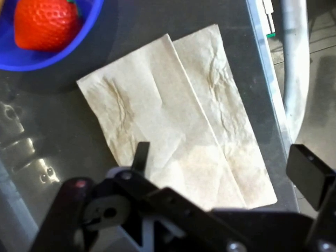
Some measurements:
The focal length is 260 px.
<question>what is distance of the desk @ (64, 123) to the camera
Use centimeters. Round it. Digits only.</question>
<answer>24</answer>
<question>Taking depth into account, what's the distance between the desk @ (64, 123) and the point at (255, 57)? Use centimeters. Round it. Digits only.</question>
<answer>18</answer>
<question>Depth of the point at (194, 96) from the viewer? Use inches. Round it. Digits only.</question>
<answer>8</answer>
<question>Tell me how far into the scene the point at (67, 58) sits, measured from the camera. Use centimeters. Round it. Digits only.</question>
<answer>22</answer>
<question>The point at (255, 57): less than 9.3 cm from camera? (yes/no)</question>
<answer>no</answer>
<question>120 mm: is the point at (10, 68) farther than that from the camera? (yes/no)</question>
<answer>yes</answer>
